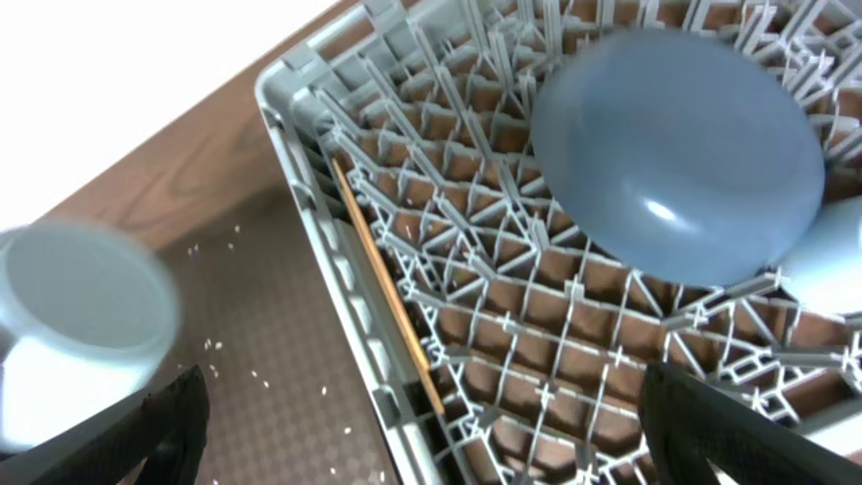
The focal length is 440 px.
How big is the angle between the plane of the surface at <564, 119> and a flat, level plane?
roughly 28°

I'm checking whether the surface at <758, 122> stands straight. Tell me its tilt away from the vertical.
roughly 62°

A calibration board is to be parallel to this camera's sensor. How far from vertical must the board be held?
roughly 67°

